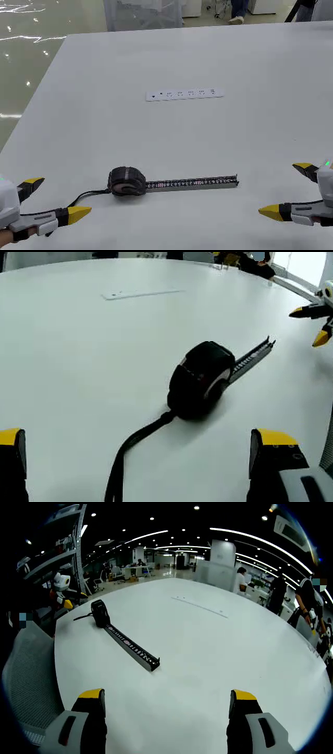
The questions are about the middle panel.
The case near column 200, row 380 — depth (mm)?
193 millimeters
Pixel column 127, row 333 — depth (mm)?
360 millimeters
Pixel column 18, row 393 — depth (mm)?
204 millimeters
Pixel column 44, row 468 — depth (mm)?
154 millimeters
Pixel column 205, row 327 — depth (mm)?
441 millimeters
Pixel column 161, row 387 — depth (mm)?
273 millimeters
